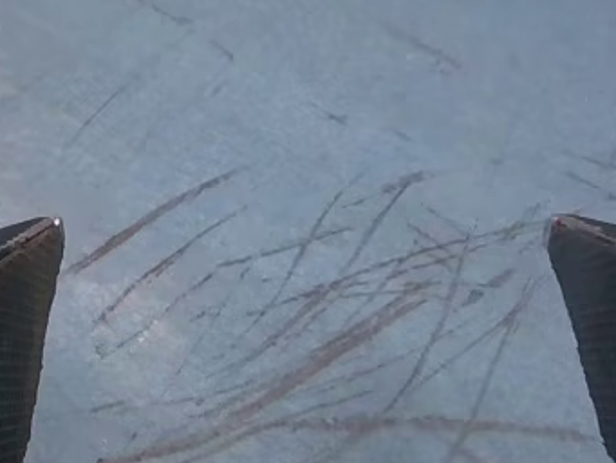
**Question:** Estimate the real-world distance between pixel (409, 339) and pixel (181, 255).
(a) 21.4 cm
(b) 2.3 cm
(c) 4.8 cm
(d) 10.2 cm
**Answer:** c

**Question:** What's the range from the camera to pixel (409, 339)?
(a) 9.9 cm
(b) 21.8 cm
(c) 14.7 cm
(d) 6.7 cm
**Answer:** c

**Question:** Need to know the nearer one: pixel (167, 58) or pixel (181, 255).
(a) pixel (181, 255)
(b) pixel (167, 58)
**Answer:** a

